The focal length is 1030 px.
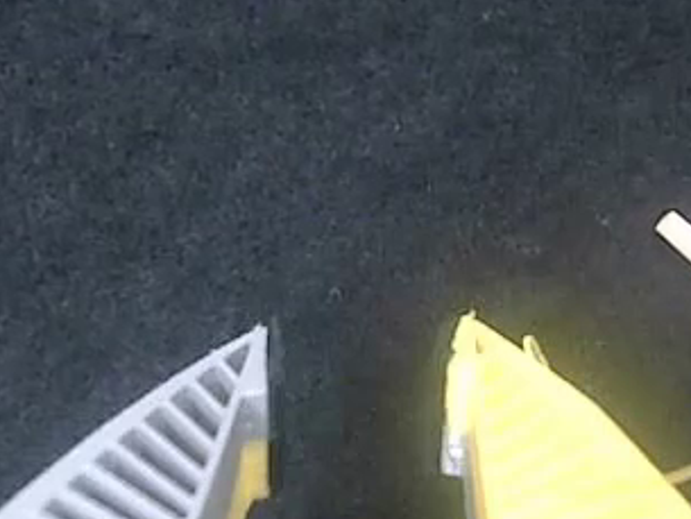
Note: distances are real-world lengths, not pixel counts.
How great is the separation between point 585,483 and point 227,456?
3.8cm

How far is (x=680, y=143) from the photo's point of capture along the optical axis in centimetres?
17.9

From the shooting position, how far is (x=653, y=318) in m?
0.172

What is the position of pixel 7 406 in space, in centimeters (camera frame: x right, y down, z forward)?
(-5.0, 2.2, 15.8)

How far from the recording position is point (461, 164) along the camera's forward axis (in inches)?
6.83

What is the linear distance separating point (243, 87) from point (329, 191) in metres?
0.023

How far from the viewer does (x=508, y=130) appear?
176 millimetres

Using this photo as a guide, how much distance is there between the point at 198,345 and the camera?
16.3 cm

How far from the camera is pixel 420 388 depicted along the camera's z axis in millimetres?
166

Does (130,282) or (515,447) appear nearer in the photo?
(515,447)

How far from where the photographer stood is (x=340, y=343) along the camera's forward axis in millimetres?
166

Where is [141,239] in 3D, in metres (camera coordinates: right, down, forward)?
(-0.032, -0.003, 0.165)

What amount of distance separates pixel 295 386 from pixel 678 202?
73 millimetres

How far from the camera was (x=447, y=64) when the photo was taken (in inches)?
6.96

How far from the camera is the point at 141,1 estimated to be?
0.172 meters

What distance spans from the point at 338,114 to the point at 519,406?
0.072 m

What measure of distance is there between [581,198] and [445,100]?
2.9cm

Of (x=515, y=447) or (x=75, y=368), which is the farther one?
(x=75, y=368)

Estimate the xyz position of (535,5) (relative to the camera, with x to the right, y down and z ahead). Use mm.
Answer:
(34, -45, 181)

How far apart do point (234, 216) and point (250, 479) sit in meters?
0.056
